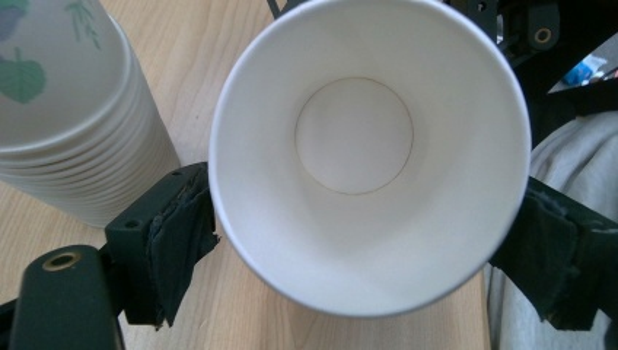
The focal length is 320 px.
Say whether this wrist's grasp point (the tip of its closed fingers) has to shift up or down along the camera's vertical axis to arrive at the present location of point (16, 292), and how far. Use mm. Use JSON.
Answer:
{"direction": "down", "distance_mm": 56}

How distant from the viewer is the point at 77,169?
0.122 m

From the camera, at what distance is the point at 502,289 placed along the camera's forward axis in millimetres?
222

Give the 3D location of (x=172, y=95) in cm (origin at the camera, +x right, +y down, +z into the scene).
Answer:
(-10.1, -5.9, 23.3)

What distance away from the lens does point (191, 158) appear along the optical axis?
218 millimetres

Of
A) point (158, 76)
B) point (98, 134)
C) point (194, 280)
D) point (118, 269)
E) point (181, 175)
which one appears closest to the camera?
point (118, 269)

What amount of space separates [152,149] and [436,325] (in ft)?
0.659

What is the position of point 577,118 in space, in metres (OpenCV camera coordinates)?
(0.219, -0.046, 0.255)

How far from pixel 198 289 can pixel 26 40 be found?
0.148 metres

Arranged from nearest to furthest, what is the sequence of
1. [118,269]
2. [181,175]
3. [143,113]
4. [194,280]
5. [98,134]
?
1. [118,269]
2. [181,175]
3. [98,134]
4. [143,113]
5. [194,280]

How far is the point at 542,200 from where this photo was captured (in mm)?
74

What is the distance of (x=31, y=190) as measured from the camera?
131 millimetres

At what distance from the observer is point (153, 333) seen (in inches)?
6.90

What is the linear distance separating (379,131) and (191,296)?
14.9 centimetres

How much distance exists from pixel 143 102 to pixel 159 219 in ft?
0.285

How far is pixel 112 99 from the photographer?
0.375ft

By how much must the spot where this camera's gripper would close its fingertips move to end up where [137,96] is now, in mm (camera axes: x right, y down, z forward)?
(-80, -40, 16)

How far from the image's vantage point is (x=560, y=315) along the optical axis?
69mm

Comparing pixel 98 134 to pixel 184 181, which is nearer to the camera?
pixel 184 181

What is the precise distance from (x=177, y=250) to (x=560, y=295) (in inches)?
3.38

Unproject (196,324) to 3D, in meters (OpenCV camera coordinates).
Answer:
(-0.065, 0.085, 0.180)

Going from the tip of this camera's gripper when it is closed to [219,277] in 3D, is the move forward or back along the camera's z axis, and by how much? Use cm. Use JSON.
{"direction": "forward", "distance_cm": 7.9}

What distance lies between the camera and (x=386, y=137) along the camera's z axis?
4.22 inches

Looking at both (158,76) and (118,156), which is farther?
(158,76)

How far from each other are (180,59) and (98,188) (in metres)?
0.143

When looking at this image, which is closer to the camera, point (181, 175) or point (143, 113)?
point (181, 175)

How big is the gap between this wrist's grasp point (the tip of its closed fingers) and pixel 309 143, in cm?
2.1
